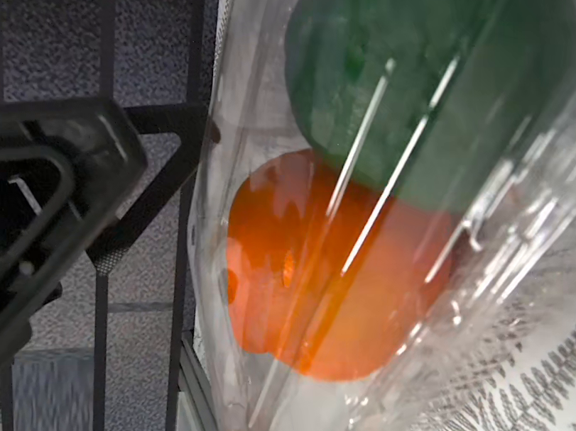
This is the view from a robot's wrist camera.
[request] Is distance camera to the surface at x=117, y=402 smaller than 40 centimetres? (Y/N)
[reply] N
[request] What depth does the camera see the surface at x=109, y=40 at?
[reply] 50.5 centimetres.
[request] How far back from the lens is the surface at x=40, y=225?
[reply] The surface at x=40, y=225 sits about 9.5 centimetres away.
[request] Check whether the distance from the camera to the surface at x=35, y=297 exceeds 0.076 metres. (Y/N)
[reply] Y
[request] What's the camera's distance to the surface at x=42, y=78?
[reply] It's 48.8 centimetres away.
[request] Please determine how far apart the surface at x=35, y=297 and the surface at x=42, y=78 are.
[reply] My estimate is 45.1 centimetres.
